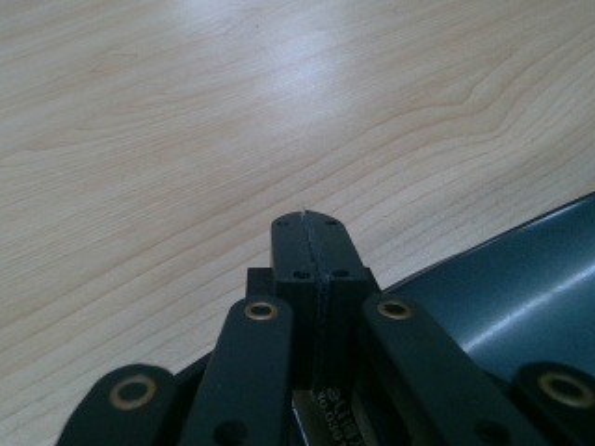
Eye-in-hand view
* **the spot at [194, 285] z distance from camera:** 17.1 cm
* **the spot at [179, 242] camera range:** 18.3 cm
* **estimated 3D distance, the spot at [527, 114] to the spot at [179, 242]:** 19.6 cm
* **the spot at [488, 30] or the spot at [402, 333] farther away:** The spot at [488, 30]
* **estimated depth of the spot at [313, 378]:** 8.5 cm
* **the spot at [527, 114] depth value:** 22.9 cm
